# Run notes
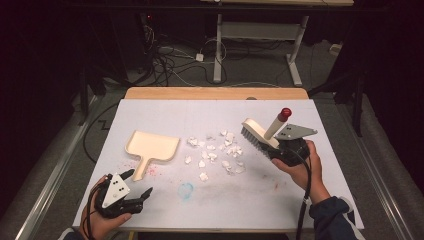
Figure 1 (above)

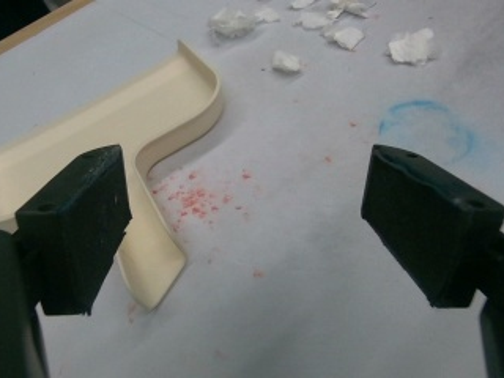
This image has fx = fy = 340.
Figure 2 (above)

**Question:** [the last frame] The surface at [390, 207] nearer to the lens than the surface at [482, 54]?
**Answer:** yes

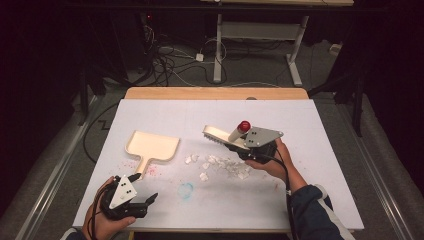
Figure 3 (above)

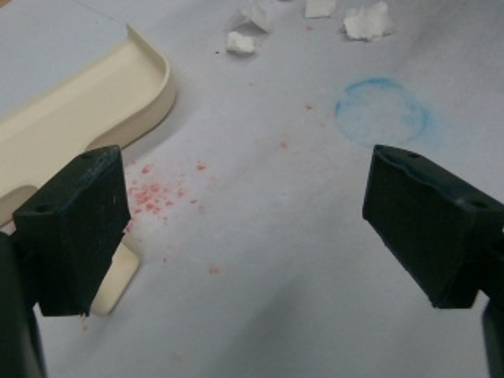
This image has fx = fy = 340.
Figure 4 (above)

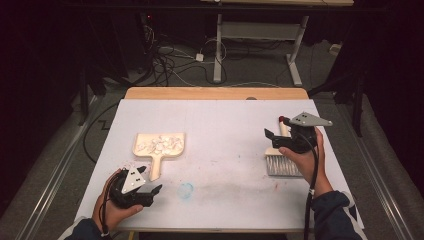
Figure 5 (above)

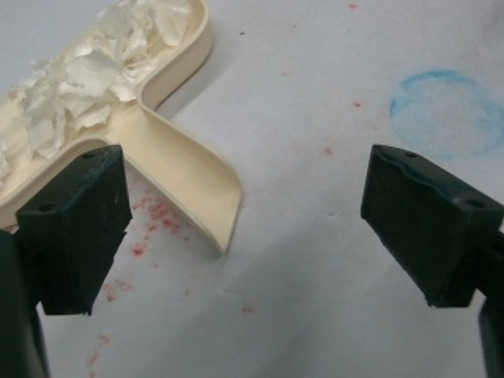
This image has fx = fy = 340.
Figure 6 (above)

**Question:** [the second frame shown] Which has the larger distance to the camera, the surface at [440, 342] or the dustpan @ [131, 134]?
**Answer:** dustpan @ [131, 134]

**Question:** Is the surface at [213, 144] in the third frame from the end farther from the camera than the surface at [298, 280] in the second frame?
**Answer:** yes

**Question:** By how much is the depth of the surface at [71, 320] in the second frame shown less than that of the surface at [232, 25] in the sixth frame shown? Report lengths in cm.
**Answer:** 4.5

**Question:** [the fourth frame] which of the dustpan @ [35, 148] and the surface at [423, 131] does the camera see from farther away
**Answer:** dustpan @ [35, 148]

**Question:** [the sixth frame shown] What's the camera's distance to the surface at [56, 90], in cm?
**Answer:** 17.6

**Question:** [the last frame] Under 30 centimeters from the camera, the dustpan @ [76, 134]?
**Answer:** yes

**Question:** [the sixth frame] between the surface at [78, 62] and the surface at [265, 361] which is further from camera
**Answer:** surface at [78, 62]

